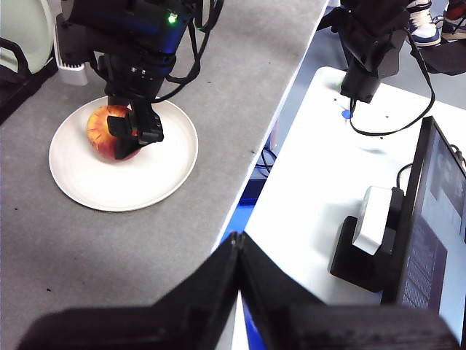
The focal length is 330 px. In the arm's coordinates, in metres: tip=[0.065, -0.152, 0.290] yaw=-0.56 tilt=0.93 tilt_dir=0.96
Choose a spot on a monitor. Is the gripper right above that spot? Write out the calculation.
Monitor: at (437, 233)
Going straight down, the gripper lands at: (222, 336)
Error right in the image ≈ 0.231 m
Error up in the image ≈ 0.091 m
Image right, in the arm's axes = (cos(yaw), sin(yaw)) = (cos(-0.56), sin(-0.56)) = (0.847, -0.531)
Image up, in the arm's axes = (-sin(yaw), cos(yaw)) = (0.531, 0.847)
Move = error right × image right + error up × image up = 0.231 × (0.847, -0.531) + 0.091 × (0.531, 0.847) = (0.244, -0.046) m
Target = tip + move = (0.065, -0.152) + (0.244, -0.046) = (0.309, -0.198) m
Distance to move = √(0.244² + (-0.046)²) = 0.248 m
Lined up (within 0.02 m)? 0.248 ≥ 0.02, so no
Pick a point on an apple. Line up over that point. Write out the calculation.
Apple: at (103, 131)
Going straight down, the gripper lands at: (222, 336)
Error right in the image ≈ -0.166 m
Error up in the image ≈ 0.240 m
Image right, in the arm's axes = (cos(yaw), sin(yaw)) = (cos(-0.56), sin(-0.56)) = (0.847, -0.531)
Image up, in the arm's axes = (-sin(yaw), cos(yaw)) = (0.531, 0.847)
Move = error right × image right + error up × image up = -0.166 × (0.847, -0.531) + 0.240 × (0.531, 0.847) = (-0.013, 0.291) m
Target = tip + move = (0.065, -0.152) + (-0.013, 0.291) = (0.052, 0.139) m
Distance to move = √((-0.013)² + 0.291²) = 0.291 m
Lined up before moving (within 0.02 m)? 0.291 ≥ 0.02, so no
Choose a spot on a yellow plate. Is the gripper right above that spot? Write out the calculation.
Yellow plate: at (168, 168)
Going straight down, the gripper lands at: (222, 336)
Error right in the image ≈ -0.083 m
Error up in the image ≈ 0.217 m
Image right, in the arm's axes = (cos(yaw), sin(yaw)) = (cos(-0.56), sin(-0.56)) = (0.847, -0.531)
Image up, in the arm's axes = (-sin(yaw), cos(yaw)) = (0.531, 0.847)
Move = error right × image right + error up × image up = -0.083 × (0.847, -0.531) + 0.217 × (0.531, 0.847) = (0.045, 0.228) m
Target = tip + move = (0.065, -0.152) + (0.045, 0.228) = (0.110, 0.076) m
Distance to move = √(0.045² + 0.228²) = 0.232 m
Lined up (within 0.02 m)? 0.232 ≥ 0.02, so no
